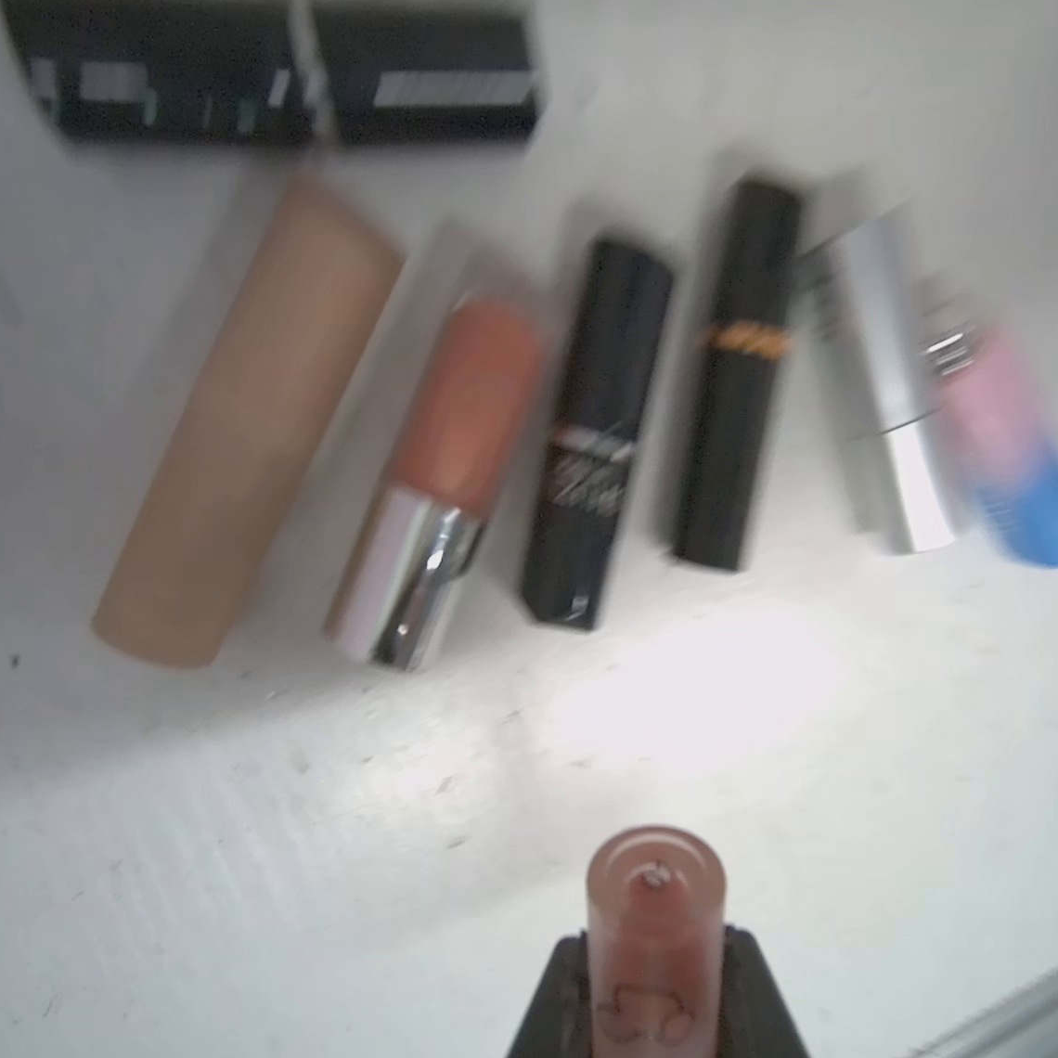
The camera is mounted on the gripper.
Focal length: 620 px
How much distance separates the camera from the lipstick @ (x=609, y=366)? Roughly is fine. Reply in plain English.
That's 13cm.
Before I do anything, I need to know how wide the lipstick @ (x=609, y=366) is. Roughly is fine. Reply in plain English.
That'd be about 2cm.
